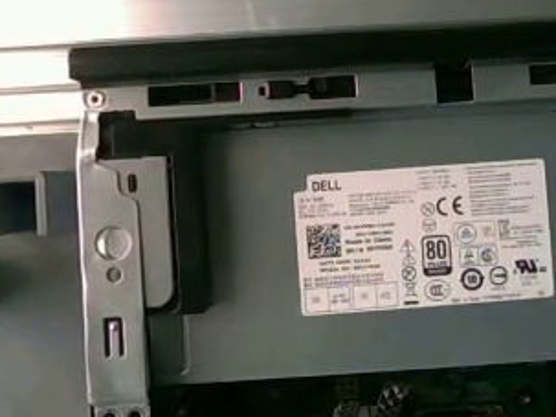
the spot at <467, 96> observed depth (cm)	20.8
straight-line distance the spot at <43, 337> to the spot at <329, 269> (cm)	21.5
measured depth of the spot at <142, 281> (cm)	21.1
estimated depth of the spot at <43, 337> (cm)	38.2
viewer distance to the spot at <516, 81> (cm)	20.6
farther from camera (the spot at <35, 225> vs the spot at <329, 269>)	spot at <35, 225>
